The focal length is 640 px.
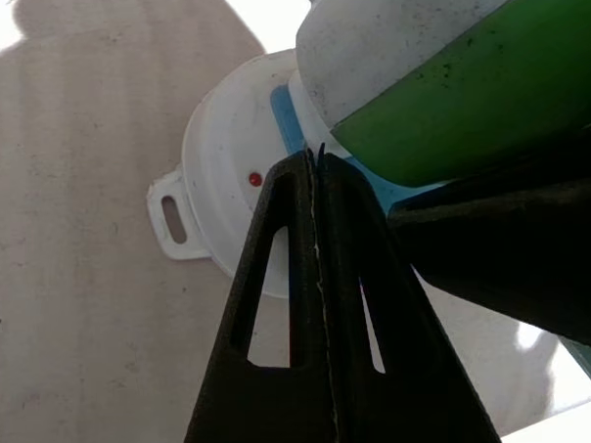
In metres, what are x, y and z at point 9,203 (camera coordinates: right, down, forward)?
(-0.067, -0.004, 0.144)

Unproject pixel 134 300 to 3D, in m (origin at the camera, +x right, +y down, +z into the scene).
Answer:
(-0.039, 0.019, 0.152)

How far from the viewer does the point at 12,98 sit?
5.80 inches

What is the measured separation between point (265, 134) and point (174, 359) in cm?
6.0

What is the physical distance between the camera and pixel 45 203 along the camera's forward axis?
14.7cm

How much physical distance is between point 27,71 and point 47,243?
4.2 cm

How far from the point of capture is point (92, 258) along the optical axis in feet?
0.491

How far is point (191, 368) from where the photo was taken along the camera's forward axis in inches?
6.14

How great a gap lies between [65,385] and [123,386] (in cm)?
1.3

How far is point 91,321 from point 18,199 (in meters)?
0.033

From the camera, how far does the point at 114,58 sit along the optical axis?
0.157 metres

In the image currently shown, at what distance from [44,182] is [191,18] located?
0.194ft

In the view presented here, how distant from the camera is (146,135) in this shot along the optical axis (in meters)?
0.157

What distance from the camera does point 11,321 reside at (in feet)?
0.464

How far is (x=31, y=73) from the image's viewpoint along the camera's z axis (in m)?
0.150

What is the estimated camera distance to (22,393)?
0.465ft

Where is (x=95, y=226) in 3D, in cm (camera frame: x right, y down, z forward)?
(-4.8, 0.1, 15.1)
